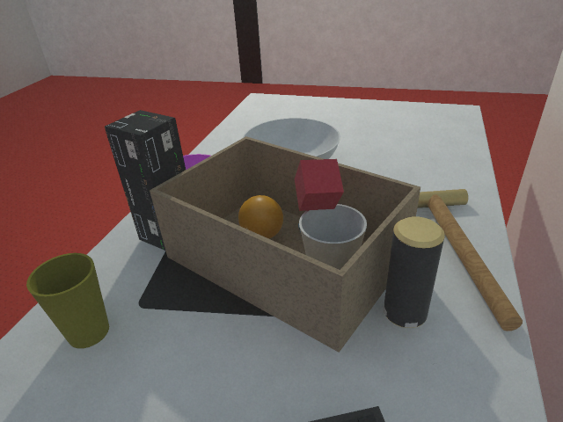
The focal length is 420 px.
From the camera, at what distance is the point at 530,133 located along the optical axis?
2322mm

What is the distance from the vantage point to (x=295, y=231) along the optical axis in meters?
0.67

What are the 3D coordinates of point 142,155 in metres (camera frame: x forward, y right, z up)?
(0.555, -0.184, 0.074)

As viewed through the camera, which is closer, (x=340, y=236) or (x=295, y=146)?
(x=340, y=236)

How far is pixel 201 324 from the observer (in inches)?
20.95

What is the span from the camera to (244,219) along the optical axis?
62.3 centimetres

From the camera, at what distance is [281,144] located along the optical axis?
90.6cm

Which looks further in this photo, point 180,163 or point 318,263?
point 180,163

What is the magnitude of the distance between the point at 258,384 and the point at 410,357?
6.86 inches

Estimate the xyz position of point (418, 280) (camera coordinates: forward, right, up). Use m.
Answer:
(0.461, 0.150, -0.076)

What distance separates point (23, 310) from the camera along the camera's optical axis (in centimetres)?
141.8

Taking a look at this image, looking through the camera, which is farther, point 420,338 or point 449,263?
point 449,263

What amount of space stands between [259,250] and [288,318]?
10.0cm

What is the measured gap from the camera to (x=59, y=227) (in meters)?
1.81

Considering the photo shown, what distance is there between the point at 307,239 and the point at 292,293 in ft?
0.25

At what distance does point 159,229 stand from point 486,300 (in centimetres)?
45.7

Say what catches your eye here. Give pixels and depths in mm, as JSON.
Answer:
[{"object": "cup", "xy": [332, 229], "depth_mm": 596}, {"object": "box", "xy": [145, 164], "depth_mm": 562}, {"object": "cube", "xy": [318, 185], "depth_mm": 533}, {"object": "can", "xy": [413, 271], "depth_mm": 456}]

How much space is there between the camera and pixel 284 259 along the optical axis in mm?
462
